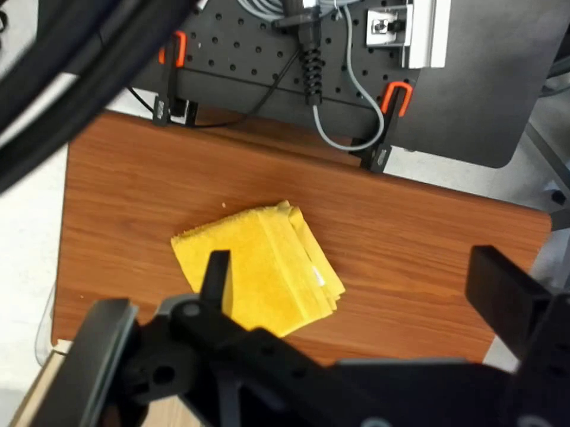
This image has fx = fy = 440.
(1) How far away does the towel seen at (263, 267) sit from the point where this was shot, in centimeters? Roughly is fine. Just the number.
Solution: 53
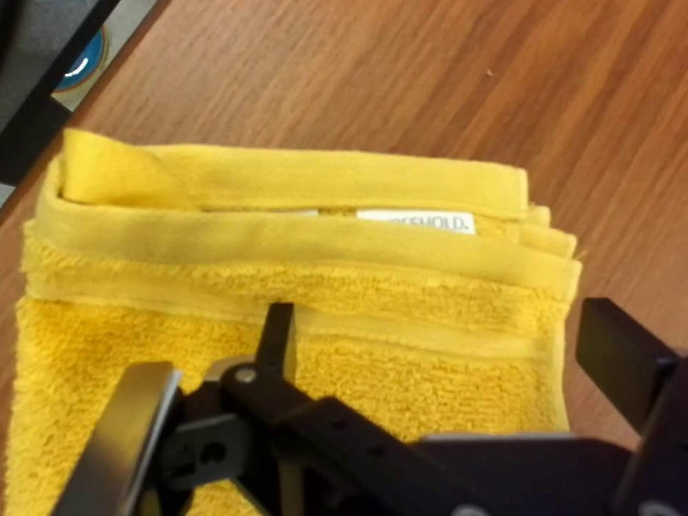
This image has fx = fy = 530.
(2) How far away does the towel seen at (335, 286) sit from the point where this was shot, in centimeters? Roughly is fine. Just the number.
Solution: 16
